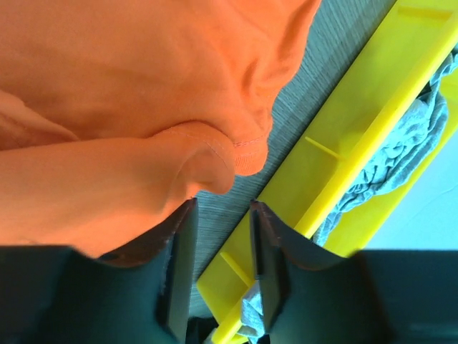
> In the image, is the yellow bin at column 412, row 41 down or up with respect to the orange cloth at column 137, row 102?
up
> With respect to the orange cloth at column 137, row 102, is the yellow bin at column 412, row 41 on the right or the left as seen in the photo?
right
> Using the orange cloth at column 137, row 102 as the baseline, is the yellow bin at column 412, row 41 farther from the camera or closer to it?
farther
